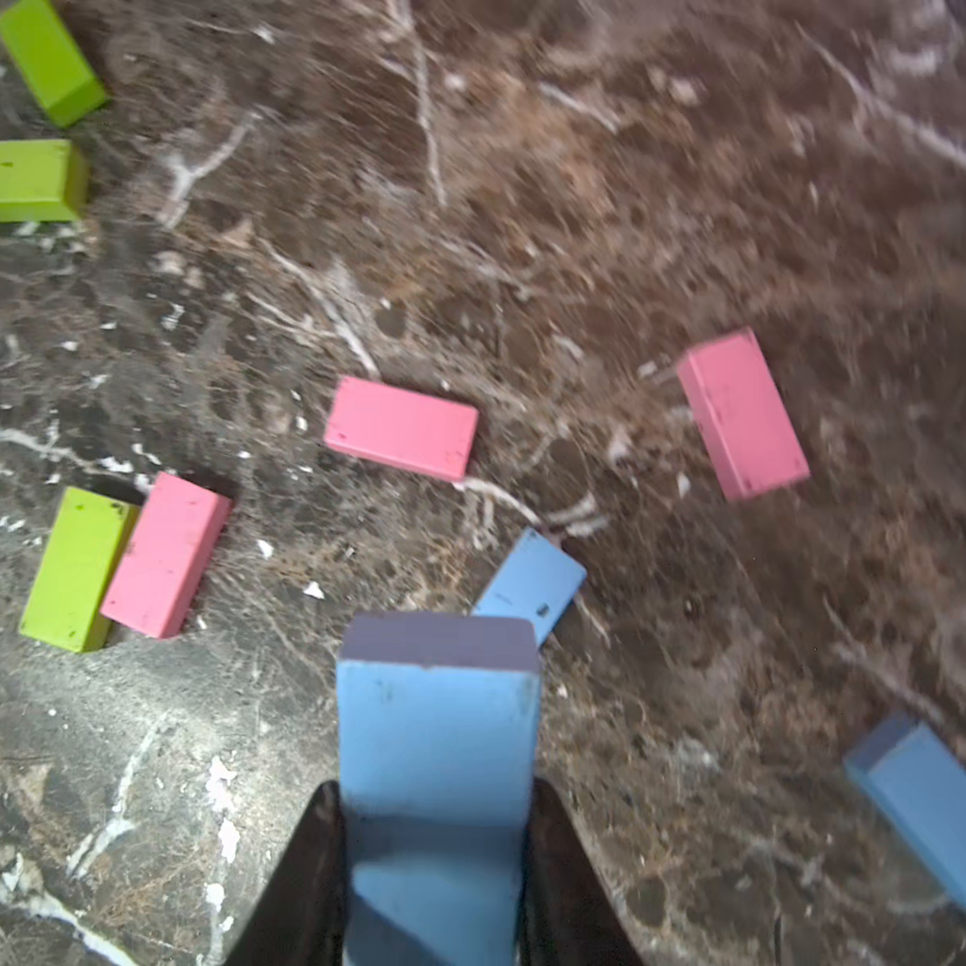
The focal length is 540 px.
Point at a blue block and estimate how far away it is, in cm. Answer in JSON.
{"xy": [939, 810], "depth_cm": 19.7}
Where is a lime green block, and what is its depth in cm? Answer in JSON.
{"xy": [91, 528], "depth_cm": 22.7}
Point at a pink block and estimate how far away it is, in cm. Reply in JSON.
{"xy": [724, 373], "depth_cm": 22.2}
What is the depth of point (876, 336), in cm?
23.4
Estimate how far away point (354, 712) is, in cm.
8.0
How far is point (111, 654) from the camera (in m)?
0.235
